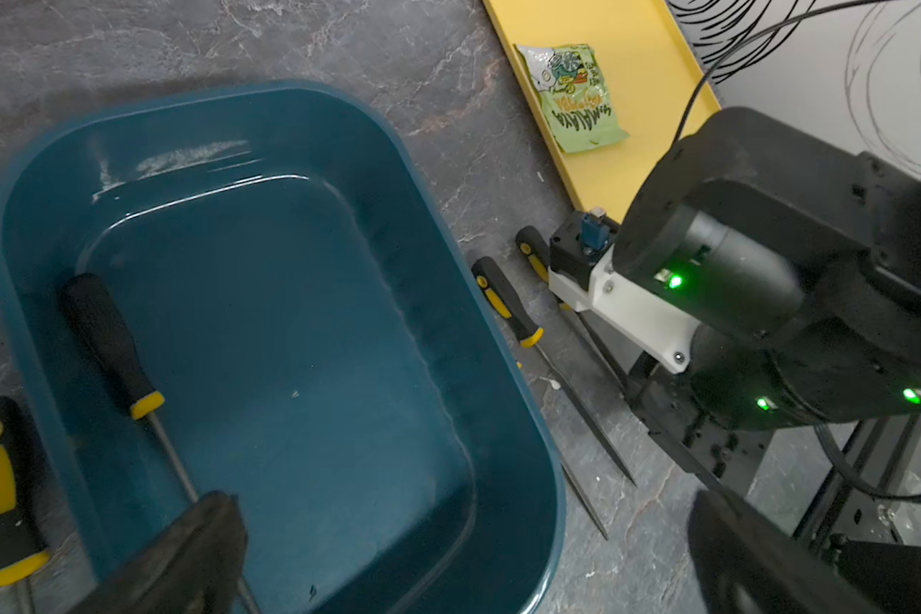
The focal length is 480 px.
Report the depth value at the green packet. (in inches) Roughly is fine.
Maybe 17 in.
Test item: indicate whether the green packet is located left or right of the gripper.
From what I can see, right.
